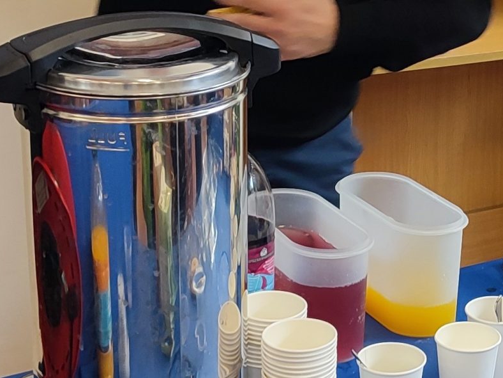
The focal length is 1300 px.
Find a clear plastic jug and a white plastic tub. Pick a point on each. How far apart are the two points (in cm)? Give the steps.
Clear plastic jug: pixel (324, 264), depth ≈ 145.5 cm
White plastic tub: pixel (407, 250), depth ≈ 151.1 cm
Gap across the image ≈ 9.9 cm
Depth gap = 151.1 - 145.5 = 5.6 cm
Total distance = sqrt(gap across the image^2 + depth gap^2) = sqrt(9.9^2 + 5.6^2) = 11.4 cm
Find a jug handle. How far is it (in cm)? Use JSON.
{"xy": [55, 41], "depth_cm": 114.7}
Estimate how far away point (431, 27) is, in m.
1.71
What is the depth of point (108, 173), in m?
1.16
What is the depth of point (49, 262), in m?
1.21
